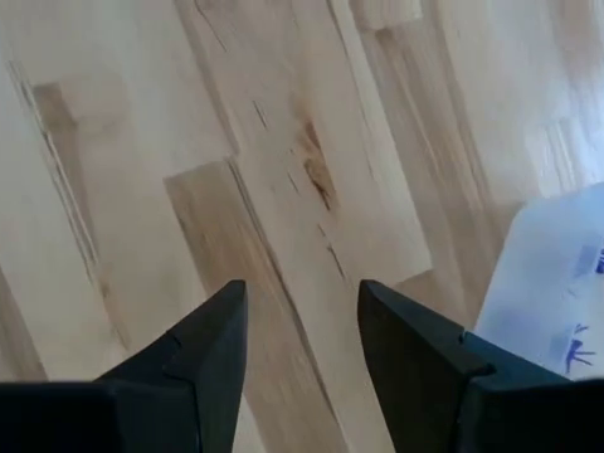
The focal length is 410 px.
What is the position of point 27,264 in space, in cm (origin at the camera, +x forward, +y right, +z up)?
(19.2, -13.7, -1.9)

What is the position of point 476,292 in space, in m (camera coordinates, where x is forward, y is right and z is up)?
(0.264, 0.109, -0.042)

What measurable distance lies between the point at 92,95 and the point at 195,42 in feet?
0.20

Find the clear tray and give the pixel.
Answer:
(578,290)

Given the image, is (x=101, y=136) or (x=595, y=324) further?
(x=595, y=324)

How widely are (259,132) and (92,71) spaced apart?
0.09 meters

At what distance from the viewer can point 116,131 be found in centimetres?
20.3

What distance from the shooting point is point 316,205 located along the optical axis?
0.765 feet

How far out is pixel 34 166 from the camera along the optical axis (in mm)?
192

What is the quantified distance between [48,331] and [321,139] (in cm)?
17.7

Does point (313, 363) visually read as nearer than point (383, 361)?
No

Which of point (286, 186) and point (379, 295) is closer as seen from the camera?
point (379, 295)

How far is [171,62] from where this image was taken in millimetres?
209

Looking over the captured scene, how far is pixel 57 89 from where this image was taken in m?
0.19

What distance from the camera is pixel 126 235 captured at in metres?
0.20

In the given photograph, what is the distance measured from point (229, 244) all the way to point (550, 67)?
0.777ft

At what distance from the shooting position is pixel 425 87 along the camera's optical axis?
0.25 m

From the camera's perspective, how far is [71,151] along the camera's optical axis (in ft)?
0.65
